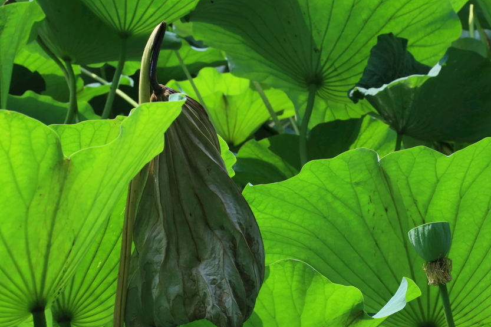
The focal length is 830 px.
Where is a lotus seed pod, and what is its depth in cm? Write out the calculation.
Location: (431, 240)
Edge pixels: (411, 244), (450, 236)
Apparent size = √((450 − 411)² + (244 − 236)²) = 40 px
True size ≈ 4.9 cm
Distance = focal length × true size ÷ apparent size = 830 × 4.9 ÷ 40 = 101.7 cm
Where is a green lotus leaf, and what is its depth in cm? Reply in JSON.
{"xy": [299, 324], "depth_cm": 113.7}
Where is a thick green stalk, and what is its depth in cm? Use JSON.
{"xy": [133, 191], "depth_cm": 97.7}
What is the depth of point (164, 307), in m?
0.93
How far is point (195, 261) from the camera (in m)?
0.94
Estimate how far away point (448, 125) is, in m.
1.72
